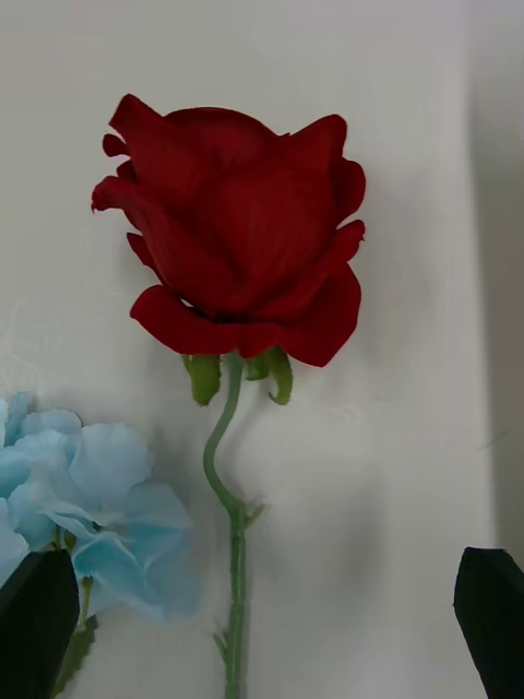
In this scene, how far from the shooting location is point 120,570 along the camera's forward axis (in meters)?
0.130

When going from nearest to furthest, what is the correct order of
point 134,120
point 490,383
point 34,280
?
point 134,120 < point 490,383 < point 34,280

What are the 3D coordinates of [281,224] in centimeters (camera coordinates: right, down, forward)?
(0.7, -3.4, 11.4)

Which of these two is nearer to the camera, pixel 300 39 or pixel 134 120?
pixel 134 120

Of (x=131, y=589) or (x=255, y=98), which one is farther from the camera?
(x=255, y=98)

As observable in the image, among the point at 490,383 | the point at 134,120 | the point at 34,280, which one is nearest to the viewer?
the point at 134,120

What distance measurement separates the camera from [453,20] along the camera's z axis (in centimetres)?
15.1

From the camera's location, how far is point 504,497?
15.4cm

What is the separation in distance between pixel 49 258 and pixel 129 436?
8.4cm

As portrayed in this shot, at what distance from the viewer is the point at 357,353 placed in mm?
162

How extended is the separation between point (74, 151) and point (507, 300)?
18.0 cm

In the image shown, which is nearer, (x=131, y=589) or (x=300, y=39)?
(x=131, y=589)

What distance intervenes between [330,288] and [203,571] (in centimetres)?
12.5

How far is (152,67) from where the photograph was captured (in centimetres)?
17.1

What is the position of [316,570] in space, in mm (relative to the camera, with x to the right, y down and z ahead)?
(23, 86, 167)

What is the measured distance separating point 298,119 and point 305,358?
9.3cm

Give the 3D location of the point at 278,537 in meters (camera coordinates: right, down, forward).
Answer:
(0.009, 0.074, 0.170)

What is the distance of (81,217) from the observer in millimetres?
179

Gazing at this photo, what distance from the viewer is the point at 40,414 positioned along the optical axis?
0.181 metres

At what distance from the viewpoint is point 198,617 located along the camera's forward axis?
0.177m

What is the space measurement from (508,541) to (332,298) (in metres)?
0.109

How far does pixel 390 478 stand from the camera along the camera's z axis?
16.1 cm

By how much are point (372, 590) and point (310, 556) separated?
2.6cm
